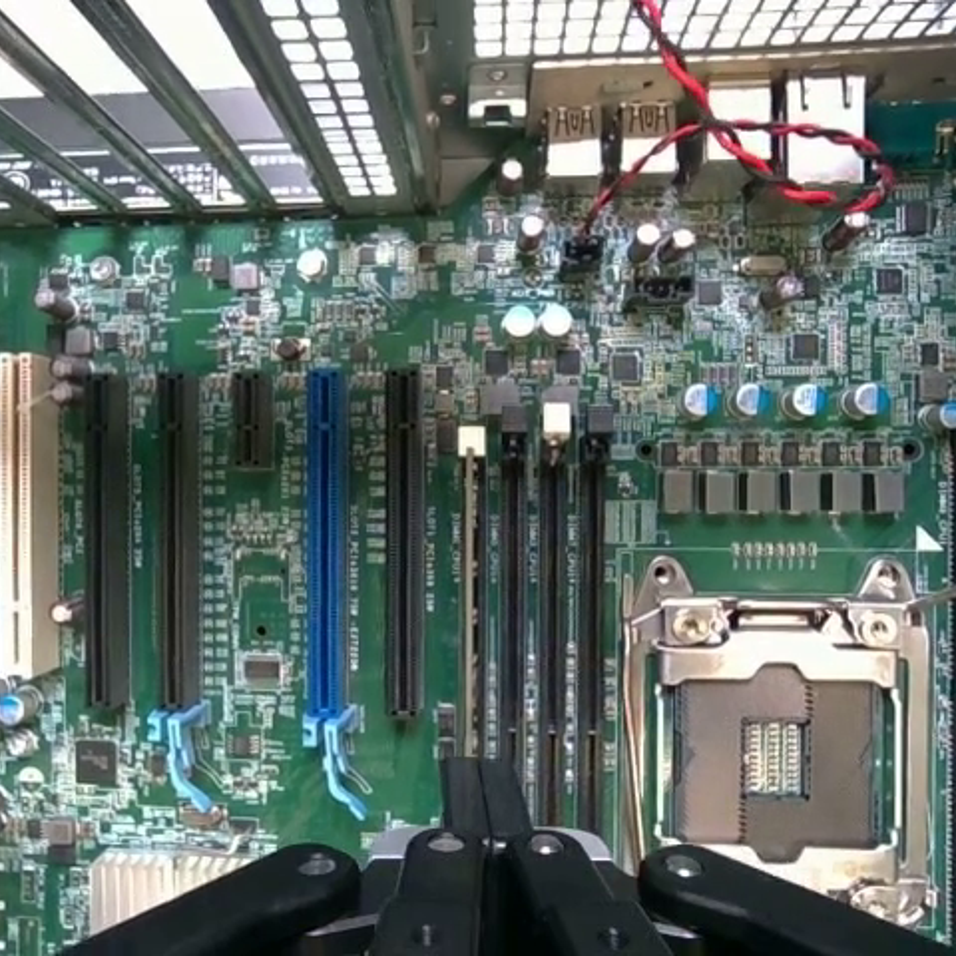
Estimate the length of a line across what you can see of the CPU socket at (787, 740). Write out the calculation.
Physical span ≈ 7.3 cm
Edge pixels: (642, 740), (931, 740)
Span in pixels = 931 − 642 = 289 px
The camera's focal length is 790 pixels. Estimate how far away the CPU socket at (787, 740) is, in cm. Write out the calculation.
Depth = focal length × physical span ÷ span in pixels = 790 × 7.3 ÷ 289 = 20.0 cm
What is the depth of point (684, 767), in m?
0.202
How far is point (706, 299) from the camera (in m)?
0.204
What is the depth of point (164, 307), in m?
0.216
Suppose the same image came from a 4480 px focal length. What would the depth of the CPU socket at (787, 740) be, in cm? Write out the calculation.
Depth = focal length × physical span ÷ span in pixels = 4480 × 7.3 ÷ 289 = 113.2 cm
